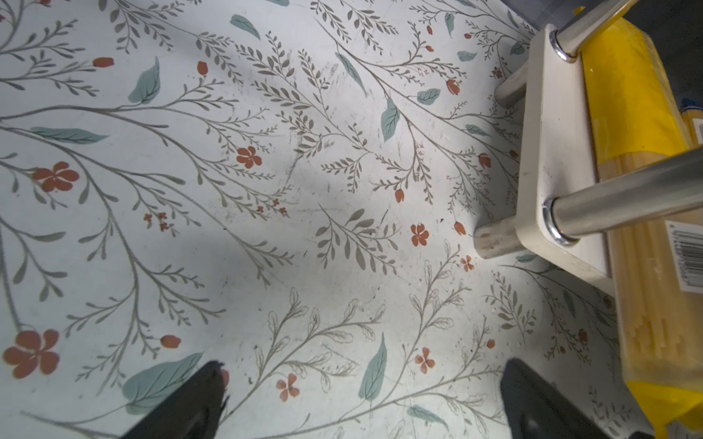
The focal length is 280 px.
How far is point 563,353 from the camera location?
22.7 cm

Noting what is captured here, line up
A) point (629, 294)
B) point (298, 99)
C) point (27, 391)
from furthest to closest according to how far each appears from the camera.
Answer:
1. point (298, 99)
2. point (629, 294)
3. point (27, 391)

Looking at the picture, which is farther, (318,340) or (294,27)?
(294,27)

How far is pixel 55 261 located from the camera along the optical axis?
0.138 m

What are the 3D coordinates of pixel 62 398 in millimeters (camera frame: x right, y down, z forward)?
(-123, 71, 127)

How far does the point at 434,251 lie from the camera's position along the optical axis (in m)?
0.211

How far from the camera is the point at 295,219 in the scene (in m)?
0.181

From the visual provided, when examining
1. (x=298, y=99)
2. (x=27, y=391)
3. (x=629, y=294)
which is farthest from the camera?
(x=298, y=99)

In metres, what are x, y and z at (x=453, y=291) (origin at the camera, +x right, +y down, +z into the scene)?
(0.075, 0.050, 0.207)

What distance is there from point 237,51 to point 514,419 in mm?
240

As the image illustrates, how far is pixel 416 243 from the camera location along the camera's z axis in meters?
0.207

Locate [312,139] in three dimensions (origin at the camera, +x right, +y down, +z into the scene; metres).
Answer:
(-0.027, -0.053, 0.201)

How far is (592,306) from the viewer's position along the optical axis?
25.3cm

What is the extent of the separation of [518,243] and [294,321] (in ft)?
0.509

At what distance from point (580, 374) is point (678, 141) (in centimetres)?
17.8

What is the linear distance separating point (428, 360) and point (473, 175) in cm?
14.8

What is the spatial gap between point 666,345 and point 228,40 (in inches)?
12.05

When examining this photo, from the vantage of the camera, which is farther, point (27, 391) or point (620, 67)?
point (620, 67)

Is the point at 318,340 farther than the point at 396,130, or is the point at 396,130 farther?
the point at 396,130

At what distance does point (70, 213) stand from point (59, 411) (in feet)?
0.269

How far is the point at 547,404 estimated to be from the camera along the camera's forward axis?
72 millimetres

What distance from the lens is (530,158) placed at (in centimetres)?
18.8

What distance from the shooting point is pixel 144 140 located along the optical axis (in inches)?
6.46
